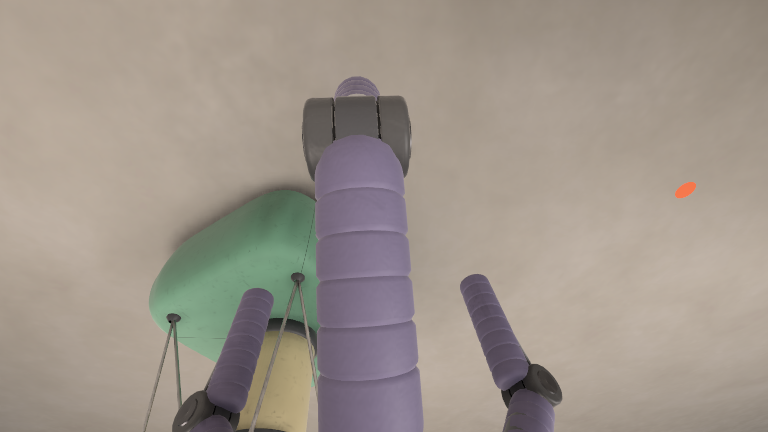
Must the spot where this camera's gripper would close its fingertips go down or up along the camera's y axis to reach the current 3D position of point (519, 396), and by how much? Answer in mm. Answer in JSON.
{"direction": "down", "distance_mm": 50}

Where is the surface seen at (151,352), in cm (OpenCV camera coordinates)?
(-78.2, 45.9, 106.6)

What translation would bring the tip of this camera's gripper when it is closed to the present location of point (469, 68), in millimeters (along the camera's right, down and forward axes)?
(172, -294, 477)

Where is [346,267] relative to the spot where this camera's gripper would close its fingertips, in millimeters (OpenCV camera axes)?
(3, -4, -92)

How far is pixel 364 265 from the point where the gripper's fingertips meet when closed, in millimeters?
92

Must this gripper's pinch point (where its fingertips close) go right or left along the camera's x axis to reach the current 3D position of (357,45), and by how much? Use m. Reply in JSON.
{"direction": "left", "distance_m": 0.040}

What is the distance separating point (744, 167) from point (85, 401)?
2.258m

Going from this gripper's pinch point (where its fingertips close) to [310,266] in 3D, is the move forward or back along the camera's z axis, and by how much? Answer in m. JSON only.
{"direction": "forward", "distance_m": 0.496}

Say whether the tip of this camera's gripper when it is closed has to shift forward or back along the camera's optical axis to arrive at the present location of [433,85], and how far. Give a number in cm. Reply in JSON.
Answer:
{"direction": "forward", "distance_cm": 49.1}

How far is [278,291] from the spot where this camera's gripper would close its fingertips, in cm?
57.6

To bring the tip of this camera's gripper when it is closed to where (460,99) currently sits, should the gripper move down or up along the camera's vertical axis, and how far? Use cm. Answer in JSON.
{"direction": "up", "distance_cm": 24.7}

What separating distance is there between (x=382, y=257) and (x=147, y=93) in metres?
0.745

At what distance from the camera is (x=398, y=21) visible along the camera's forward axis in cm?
55.5

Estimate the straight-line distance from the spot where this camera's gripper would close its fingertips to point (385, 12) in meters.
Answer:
0.549

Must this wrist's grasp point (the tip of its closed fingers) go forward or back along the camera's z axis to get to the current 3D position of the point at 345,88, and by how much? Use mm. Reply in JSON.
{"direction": "back", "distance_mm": 50}

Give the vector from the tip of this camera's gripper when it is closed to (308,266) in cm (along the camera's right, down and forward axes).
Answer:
(-14.2, 8.9, 49.4)

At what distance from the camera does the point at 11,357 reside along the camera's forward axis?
102.6 centimetres

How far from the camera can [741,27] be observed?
0.602 metres

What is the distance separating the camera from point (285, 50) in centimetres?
56.8

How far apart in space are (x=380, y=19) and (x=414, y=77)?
0.380 feet
